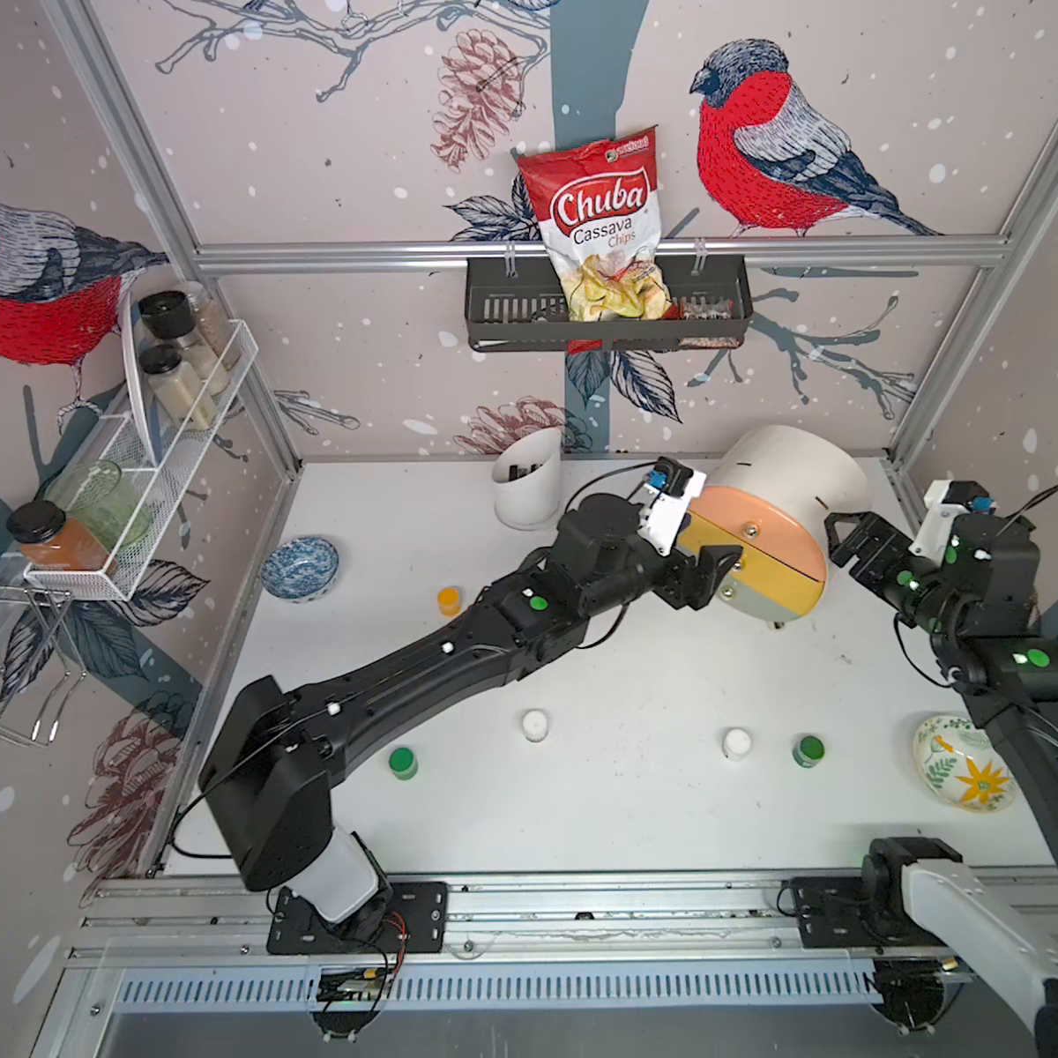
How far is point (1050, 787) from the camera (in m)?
0.46
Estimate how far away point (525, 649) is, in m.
0.53
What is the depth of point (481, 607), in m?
0.55
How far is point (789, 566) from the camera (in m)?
0.86
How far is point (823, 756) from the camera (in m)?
0.84
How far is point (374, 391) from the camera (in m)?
1.17
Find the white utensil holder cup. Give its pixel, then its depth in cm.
(526, 467), 110.8 cm
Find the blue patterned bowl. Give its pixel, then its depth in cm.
(301, 569), 104.8 cm
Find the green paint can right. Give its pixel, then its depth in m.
(809, 752), 0.839 m
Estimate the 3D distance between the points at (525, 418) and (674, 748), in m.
0.65
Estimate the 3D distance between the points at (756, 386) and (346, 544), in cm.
78.6
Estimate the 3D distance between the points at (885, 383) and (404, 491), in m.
0.92
